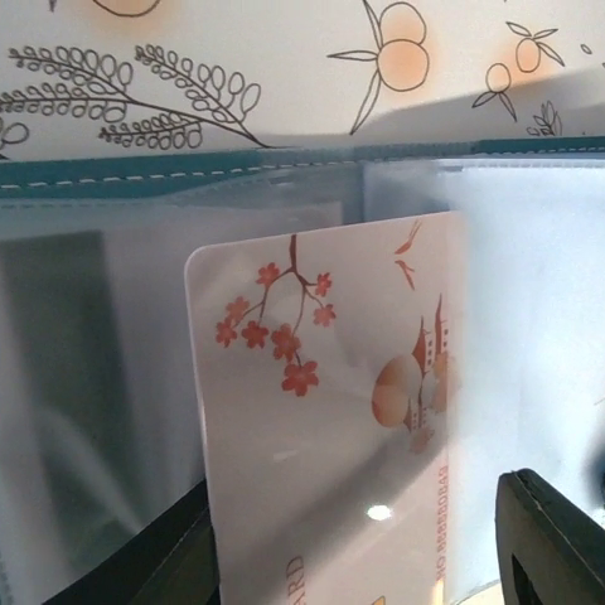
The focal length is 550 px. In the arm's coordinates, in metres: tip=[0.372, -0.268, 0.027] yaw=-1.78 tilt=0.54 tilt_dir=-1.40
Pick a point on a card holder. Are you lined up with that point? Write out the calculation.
Card holder: pixel (13, 377)
Going straight down, the gripper lands at: (367, 487)
Offset right in the image ≈ -0.052 m
Offset up in the image ≈ 0.027 m
Image right, in the arm's axes = (cos(yaw), sin(yaw)) = (cos(-1.78), sin(-1.78)) = (-0.208, -0.978)
Image up, in the arm's axes = (-sin(yaw), cos(yaw)) = (0.978, -0.208)
Move = offset right × image right + offset up × image up = -0.052 × (-0.208, -0.978) + 0.027 × (0.978, -0.208) = (0.037, 0.045) m
Goal = tip + move = (0.372, -0.268) + (0.037, 0.045) = (0.409, -0.223) m
Distance to move = √(0.037² + 0.045²) = 0.058 m
Lined up (within 0.02 m)? 0.058 ≥ 0.02, so no
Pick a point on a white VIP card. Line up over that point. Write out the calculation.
White VIP card: pixel (329, 305)
Going straight down, the gripper lands at: (367, 487)
Offset right in the image ≈ -0.007 m
Offset up in the image ≈ 0.034 m
Image right, in the arm's axes = (cos(yaw), sin(yaw)) = (cos(-1.78), sin(-1.78)) = (-0.208, -0.978)
Image up, in the arm's axes = (-sin(yaw), cos(yaw)) = (0.978, -0.208)
Move = offset right × image right + offset up × image up = -0.007 × (-0.208, -0.978) + 0.034 × (0.978, -0.208) = (0.035, 0.000) m
Goal = tip + move = (0.372, -0.268) + (0.035, 0.000) = (0.407, -0.268) m
Distance to move = √(0.035² + 0.000²) = 0.035 m
Already lined up (within 0.02 m)? 0.035 ≥ 0.02, so no
